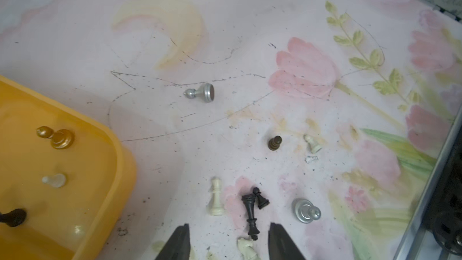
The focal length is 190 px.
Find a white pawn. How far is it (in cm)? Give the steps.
Position in the image: (314, 145)
Endpoints: (303, 136), (318, 150)
Span in the image = sqrt((318 - 303)^2 + (150 - 136)^2) = 21 px
Actual span: about 2.7 cm
Distance from the camera = focal length * actual span / span in the image = 190 * 2.7 / 21 = 24.4 cm
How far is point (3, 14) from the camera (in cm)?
32.3
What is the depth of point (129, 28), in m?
0.32
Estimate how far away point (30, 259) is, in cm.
21.3
